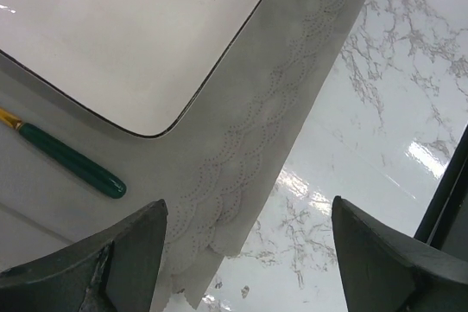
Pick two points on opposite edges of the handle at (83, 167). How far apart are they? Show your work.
True size ≈ 8.3 cm
Endpoints: (20, 125), (124, 194)
Apparent size = √((124 - 20)² + (194 - 125)²) = 125 px
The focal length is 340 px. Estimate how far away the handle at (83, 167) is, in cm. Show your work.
Distance = focal length × true size / apparent size = 340 × 8.3 / 125 = 22.6 cm
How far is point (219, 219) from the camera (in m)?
0.275
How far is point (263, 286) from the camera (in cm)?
30.2
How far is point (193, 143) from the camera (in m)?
0.275
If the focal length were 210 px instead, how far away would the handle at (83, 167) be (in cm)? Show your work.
Distance = focal length × true size / apparent size = 210 × 8.3 / 125 = 13.9 cm
